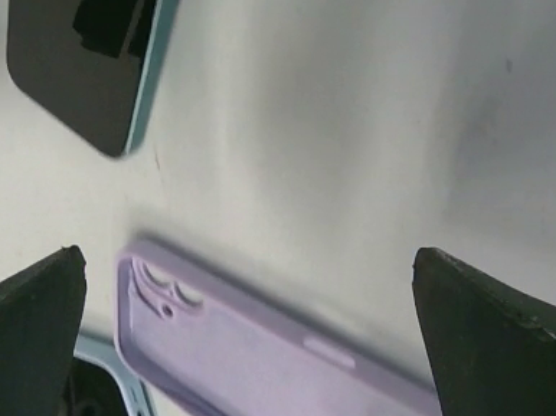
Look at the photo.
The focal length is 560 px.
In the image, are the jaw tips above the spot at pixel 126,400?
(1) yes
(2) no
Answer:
(1) yes
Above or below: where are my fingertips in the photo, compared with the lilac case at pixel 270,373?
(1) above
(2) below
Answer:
(1) above
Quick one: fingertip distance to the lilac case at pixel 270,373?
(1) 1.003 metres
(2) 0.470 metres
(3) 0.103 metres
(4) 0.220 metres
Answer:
(3) 0.103 metres
